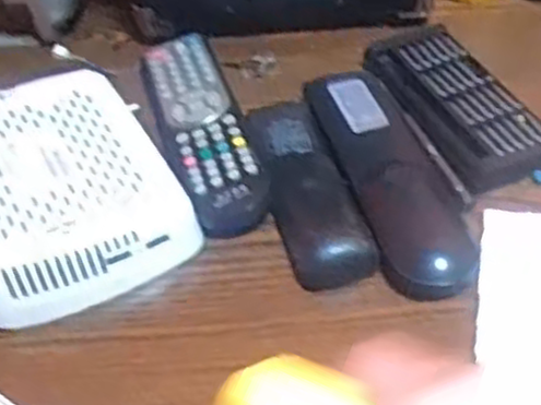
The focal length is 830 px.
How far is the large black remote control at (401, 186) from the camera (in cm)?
48.0
